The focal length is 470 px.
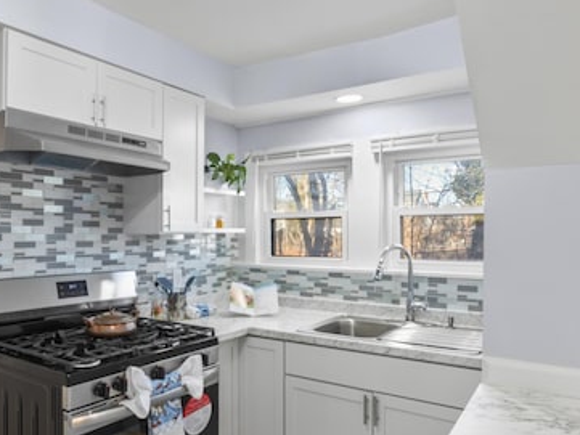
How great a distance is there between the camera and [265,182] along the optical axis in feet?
10.9

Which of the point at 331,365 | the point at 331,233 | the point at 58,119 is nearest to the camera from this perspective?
the point at 58,119

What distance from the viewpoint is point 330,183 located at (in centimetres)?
313

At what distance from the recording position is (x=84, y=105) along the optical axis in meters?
2.03

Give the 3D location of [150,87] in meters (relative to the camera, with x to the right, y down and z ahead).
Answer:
(-0.72, -0.66, 2.36)

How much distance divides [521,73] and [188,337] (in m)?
1.55

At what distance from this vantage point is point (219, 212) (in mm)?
3165

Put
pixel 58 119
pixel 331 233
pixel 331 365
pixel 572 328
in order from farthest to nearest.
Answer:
pixel 331 233
pixel 331 365
pixel 58 119
pixel 572 328

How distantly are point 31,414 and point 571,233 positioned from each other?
1860 millimetres

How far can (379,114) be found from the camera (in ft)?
9.40

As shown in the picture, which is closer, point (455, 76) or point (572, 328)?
point (572, 328)

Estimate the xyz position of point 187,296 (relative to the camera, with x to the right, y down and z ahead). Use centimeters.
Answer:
(-62, 47, 276)

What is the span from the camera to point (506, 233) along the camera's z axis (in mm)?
1507

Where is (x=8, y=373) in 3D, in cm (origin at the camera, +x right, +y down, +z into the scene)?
(-107, 59, 171)

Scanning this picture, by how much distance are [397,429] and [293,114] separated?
76.4 inches

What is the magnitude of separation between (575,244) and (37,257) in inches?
82.9

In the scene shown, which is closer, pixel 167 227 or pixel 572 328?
pixel 572 328

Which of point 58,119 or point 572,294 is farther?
point 58,119

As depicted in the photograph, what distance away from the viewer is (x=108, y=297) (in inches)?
90.7

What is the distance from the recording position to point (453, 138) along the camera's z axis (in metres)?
2.63

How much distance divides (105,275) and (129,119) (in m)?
0.79

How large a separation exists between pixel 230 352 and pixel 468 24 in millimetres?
1878

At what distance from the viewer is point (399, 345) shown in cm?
206
